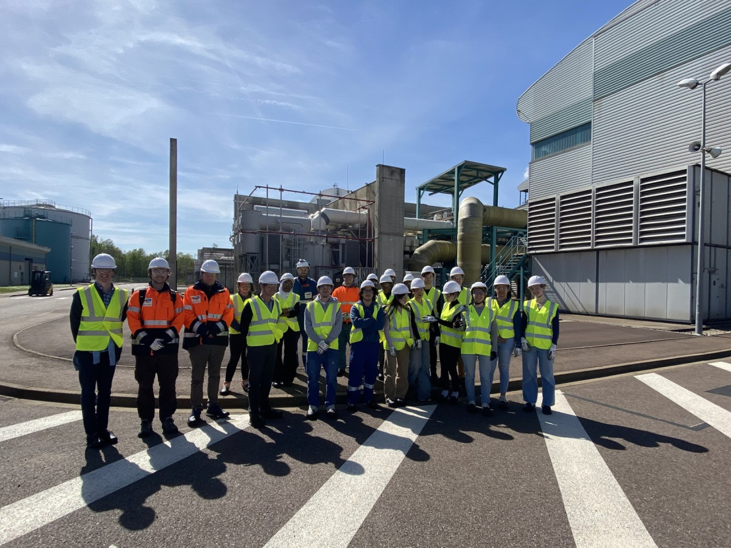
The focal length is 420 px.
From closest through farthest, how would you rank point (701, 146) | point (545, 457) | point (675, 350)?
1. point (545, 457)
2. point (675, 350)
3. point (701, 146)

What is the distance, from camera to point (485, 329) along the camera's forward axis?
19.0ft

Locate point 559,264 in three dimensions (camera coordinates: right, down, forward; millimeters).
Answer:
(9193, -454, 19944)

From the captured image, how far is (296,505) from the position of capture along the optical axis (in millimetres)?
3319

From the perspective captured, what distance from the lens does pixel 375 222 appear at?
76.2 feet

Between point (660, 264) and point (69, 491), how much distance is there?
1845cm

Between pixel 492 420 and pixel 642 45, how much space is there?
86.1 ft

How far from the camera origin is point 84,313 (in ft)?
14.9

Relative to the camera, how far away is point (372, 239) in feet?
76.1

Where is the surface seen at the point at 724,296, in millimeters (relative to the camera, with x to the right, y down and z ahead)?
(13780, 850, 16094)

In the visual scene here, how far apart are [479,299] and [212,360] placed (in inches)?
146

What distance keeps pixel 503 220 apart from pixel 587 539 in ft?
81.0

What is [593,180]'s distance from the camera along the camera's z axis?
25438mm

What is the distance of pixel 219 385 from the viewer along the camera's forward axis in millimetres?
6546

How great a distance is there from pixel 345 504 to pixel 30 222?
80.6 metres

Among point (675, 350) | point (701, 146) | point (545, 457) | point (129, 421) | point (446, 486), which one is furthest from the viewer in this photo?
point (701, 146)

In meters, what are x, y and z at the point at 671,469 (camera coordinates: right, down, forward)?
(2.90, 1.85, 3.98)

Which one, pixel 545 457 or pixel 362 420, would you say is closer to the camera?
pixel 545 457

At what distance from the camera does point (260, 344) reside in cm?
531

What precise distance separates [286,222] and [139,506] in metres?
19.8

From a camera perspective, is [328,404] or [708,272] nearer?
[328,404]

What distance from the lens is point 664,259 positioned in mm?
15726

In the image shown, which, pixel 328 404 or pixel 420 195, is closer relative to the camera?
pixel 328 404
